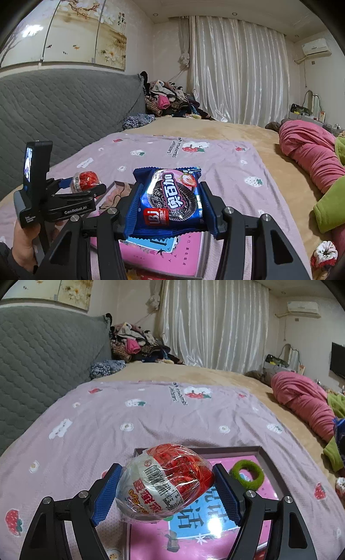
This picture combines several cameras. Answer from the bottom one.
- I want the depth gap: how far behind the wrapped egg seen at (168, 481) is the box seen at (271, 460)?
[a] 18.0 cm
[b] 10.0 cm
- [a]
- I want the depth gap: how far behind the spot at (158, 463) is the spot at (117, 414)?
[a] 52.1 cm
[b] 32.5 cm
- [b]
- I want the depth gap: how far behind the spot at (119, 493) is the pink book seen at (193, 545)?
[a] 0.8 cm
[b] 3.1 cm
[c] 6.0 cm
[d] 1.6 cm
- [c]
